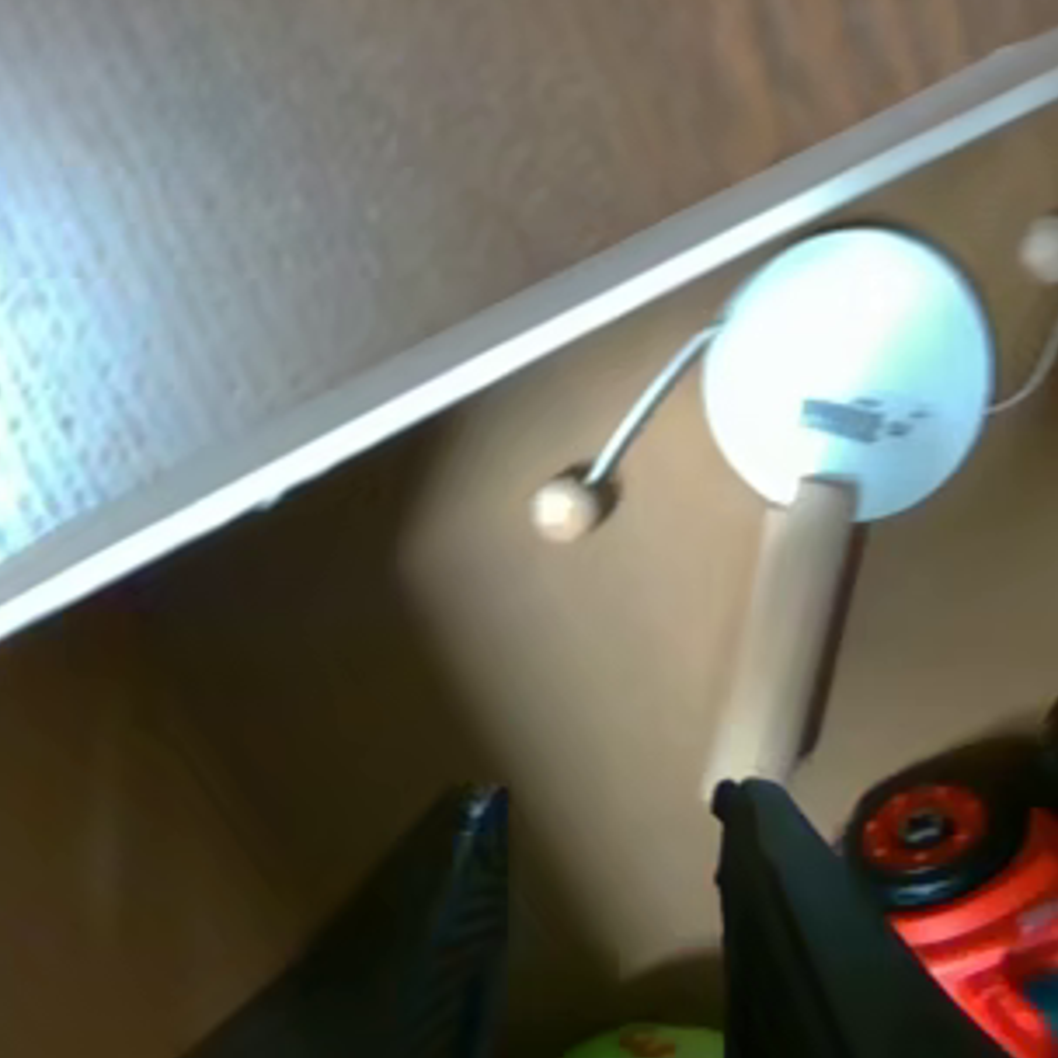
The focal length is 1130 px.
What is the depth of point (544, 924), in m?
0.212
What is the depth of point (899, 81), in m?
0.200
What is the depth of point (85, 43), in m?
0.182
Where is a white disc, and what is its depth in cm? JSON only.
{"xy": [847, 360], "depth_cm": 20.1}
